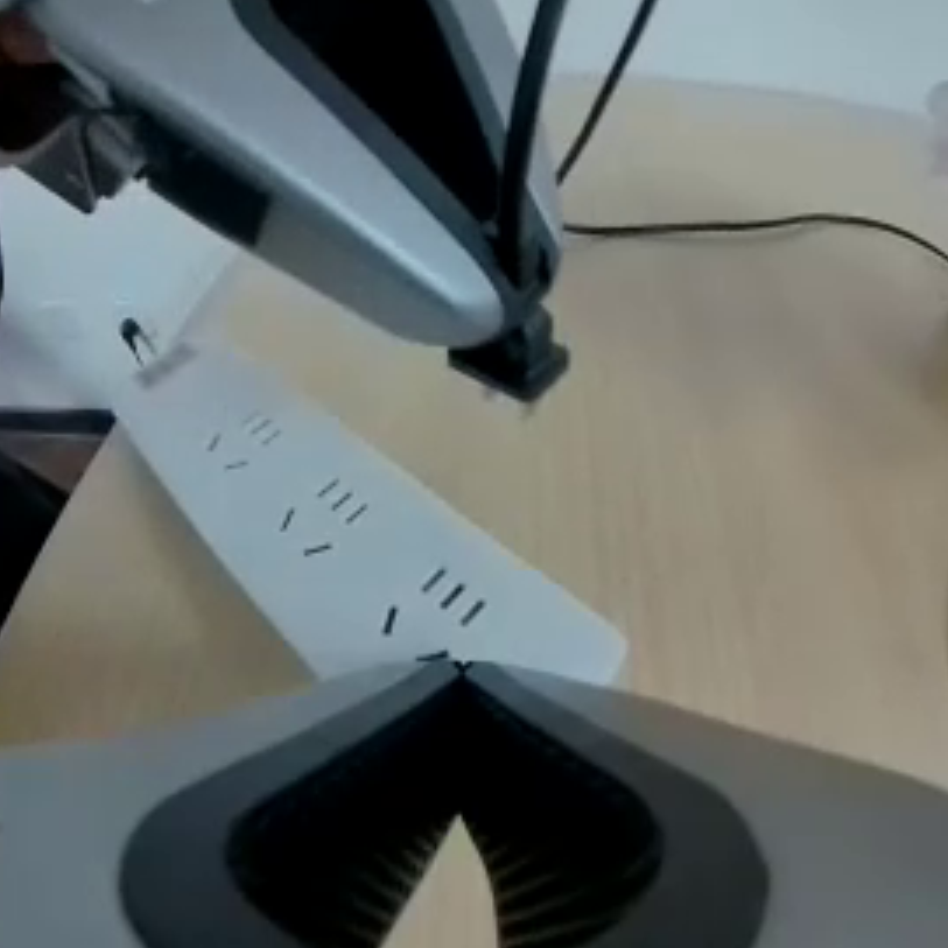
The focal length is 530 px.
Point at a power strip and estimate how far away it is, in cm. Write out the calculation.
Position in the image: (337, 543)
Endpoints: (289, 641), (410, 478)
Apparent size = √((410 − 289)² + (641 − 478)²) = 203 px
True size ≈ 5.6 cm
Depth = focal length × true size / apparent size = 530 × 5.6 / 203 = 14.6 cm
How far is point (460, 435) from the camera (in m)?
0.204
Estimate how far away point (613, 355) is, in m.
0.226
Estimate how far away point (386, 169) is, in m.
0.091
